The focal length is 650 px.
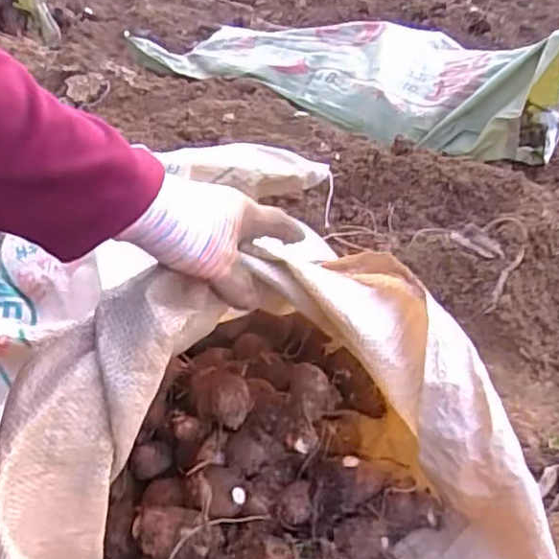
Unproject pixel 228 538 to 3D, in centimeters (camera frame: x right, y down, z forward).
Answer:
(-4.2, 21.2, 55.5)

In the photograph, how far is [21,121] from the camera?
343mm

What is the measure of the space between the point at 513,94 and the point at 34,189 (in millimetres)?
1170

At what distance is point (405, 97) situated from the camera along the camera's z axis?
139.0 centimetres

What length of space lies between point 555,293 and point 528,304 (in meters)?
0.073

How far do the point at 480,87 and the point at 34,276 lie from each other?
1.013 meters

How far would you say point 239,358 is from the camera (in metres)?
0.696

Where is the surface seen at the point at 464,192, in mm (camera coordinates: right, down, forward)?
(311, -148, 1081)

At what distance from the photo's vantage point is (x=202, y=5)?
7.257 ft

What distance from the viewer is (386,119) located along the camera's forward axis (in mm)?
1355

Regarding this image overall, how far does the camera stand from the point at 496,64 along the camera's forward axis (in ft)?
4.476

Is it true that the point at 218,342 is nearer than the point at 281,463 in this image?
No

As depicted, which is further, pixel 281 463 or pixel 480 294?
pixel 480 294

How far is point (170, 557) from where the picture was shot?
1.748ft

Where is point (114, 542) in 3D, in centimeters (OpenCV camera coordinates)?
(-13.4, 21.3, 54.7)

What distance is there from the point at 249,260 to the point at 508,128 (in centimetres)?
99.7

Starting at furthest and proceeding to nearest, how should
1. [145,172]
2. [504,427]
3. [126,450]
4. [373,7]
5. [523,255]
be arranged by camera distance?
1. [373,7]
2. [523,255]
3. [504,427]
4. [126,450]
5. [145,172]

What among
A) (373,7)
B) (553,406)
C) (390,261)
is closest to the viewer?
(390,261)

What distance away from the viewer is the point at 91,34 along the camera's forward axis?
1925mm

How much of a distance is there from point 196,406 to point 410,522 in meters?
0.228

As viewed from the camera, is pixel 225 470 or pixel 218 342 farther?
pixel 218 342

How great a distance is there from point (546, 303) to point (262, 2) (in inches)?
79.54

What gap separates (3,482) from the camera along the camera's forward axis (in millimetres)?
392
